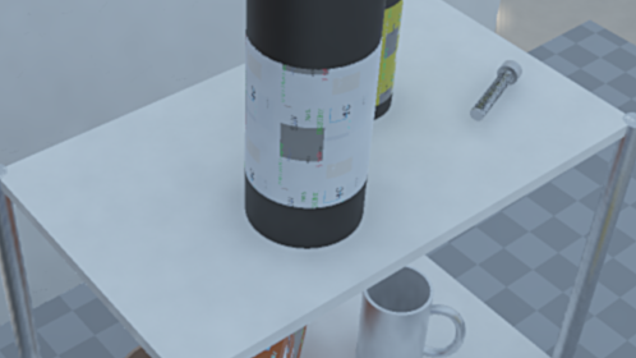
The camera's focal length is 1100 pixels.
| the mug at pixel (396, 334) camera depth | 103 cm |
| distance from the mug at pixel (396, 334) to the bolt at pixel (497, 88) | 26 cm |
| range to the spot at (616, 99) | 148 cm |
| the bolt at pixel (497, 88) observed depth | 91 cm |
